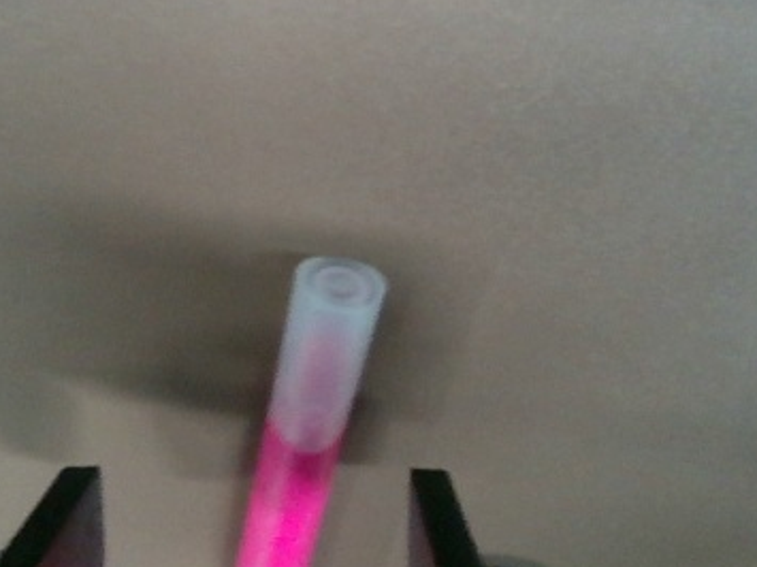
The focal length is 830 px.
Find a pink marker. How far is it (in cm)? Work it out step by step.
Position in the image: (297, 504)
Opposite edges: (255, 470), (332, 487)
Size in the image = √((332 − 255)² + (487 − 470)²) = 79 px
Actual size ≈ 1.6 cm
Depth = focal length × actual size / size in the image = 830 × 1.6 / 79 = 16.8 cm
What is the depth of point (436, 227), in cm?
14.0
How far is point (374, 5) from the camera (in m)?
0.119
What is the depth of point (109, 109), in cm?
13.0
